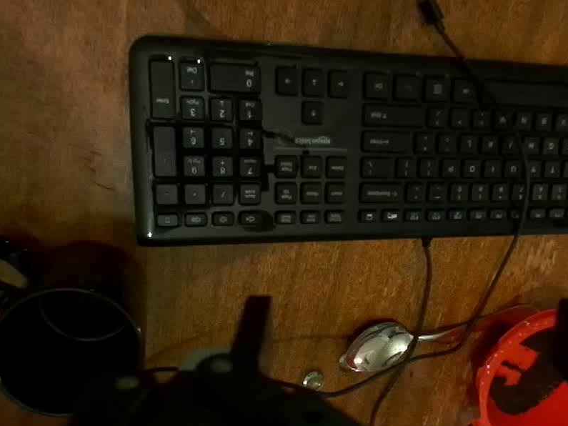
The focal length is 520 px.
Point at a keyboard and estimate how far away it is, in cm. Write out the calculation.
Location: (305, 144)
Edges: (402, 55), (402, 237)
Apparent size = 237 − 55 = 182 px
Physical size ≈ 13.6 cm
Depth = focal length × physical size ÷ apparent size = 520 × 13.6 ÷ 182 = 38.9 cm
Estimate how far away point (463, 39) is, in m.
0.403
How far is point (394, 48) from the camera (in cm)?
39.1
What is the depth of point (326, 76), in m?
0.371
